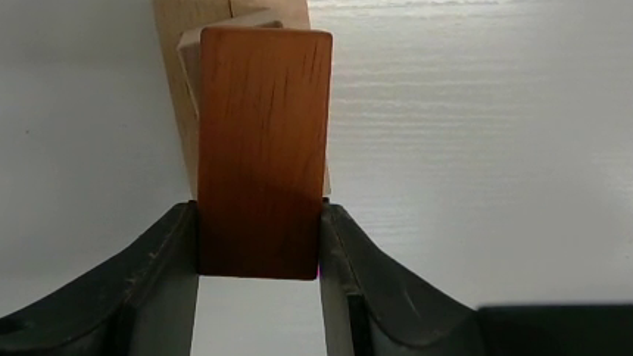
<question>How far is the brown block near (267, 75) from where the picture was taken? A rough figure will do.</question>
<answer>It's roughly 5 in from the lens.</answer>
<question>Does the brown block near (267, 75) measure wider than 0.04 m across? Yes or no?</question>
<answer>no</answer>
